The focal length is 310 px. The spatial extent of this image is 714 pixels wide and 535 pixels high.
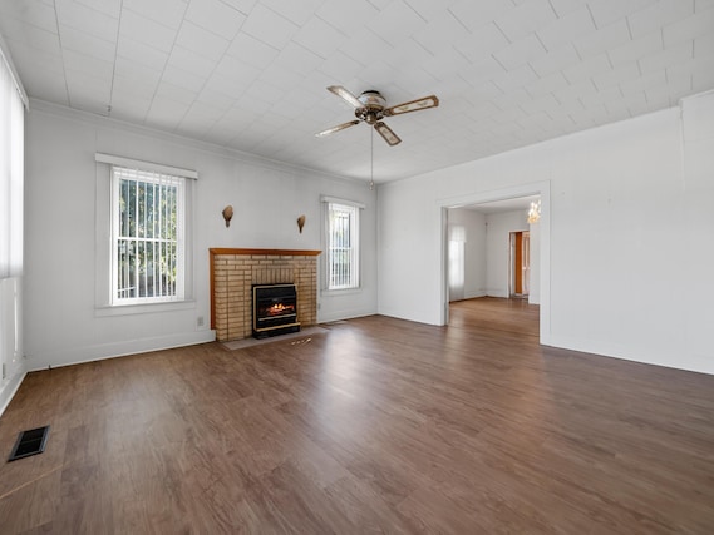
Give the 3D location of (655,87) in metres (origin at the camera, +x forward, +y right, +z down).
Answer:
(2.96, 2.99, -1.81)

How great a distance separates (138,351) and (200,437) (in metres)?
2.71

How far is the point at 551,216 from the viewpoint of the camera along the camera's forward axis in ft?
14.2

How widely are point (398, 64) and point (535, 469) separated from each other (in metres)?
3.18

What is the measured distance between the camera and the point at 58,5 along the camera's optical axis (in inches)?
89.3

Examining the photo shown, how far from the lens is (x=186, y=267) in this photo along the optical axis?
471 centimetres

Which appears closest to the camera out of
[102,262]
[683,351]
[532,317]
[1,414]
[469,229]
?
[1,414]

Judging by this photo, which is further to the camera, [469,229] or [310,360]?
[469,229]

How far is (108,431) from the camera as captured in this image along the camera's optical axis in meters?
2.34

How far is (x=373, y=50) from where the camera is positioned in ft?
8.44

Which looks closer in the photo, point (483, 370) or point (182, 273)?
point (483, 370)

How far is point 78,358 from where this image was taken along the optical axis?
3885mm

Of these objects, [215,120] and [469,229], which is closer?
[215,120]

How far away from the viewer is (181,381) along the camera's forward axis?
10.8 feet

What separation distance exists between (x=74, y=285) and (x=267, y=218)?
2.63m

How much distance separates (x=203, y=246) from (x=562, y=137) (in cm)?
539

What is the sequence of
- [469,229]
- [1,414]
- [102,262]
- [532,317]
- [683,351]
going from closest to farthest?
[1,414] → [683,351] → [102,262] → [532,317] → [469,229]

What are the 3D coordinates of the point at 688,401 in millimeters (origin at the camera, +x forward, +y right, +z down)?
(2537, 2861, 1156)

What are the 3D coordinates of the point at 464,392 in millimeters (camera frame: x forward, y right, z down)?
(2840, 1007, 1159)

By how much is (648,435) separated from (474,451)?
128 cm

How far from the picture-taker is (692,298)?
3234 mm

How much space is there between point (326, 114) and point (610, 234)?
12.6 feet

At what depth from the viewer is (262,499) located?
1623 millimetres
